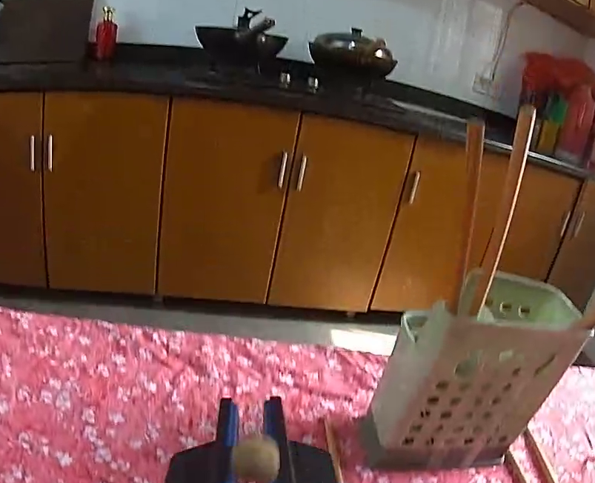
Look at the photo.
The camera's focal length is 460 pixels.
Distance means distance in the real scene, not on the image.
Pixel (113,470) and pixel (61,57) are 173.6 cm apart.
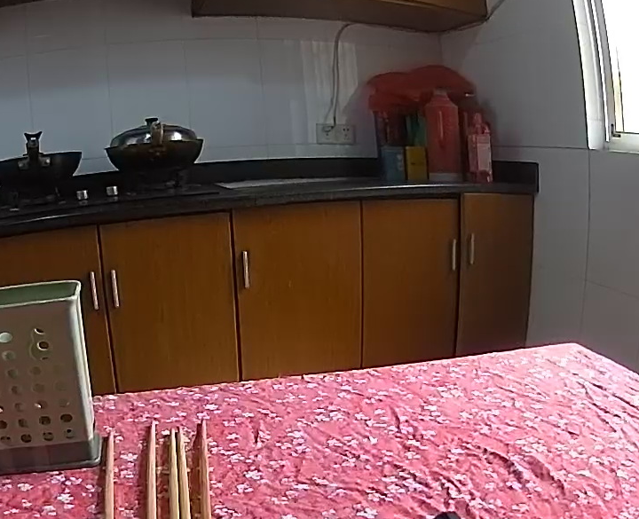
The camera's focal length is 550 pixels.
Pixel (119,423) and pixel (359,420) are 22.5 cm apart.
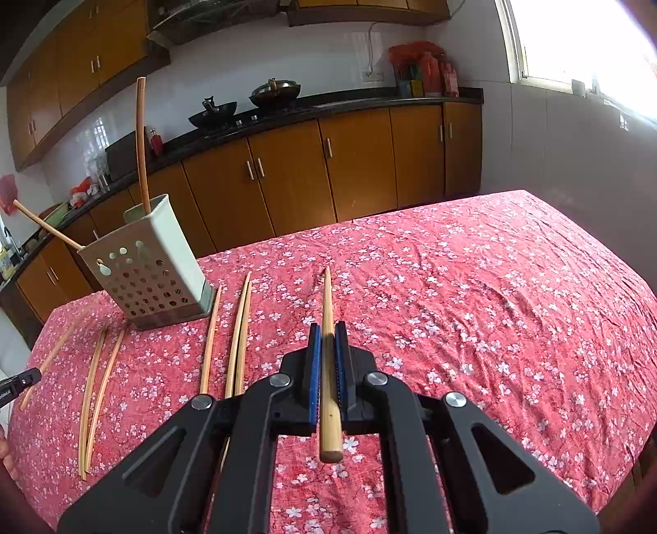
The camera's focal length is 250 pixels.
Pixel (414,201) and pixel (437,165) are 29.7 cm apart.
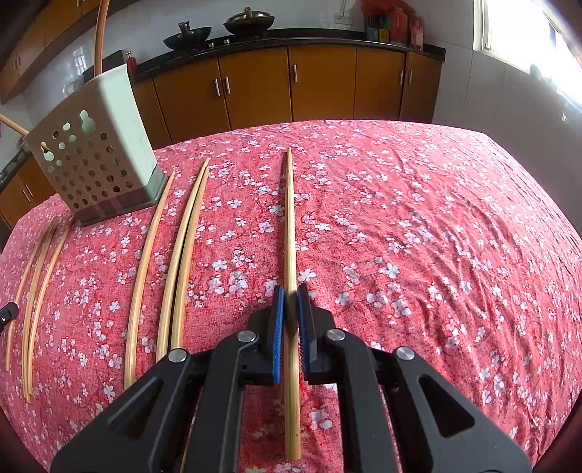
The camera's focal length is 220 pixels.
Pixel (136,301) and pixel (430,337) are 19.1 cm apart.
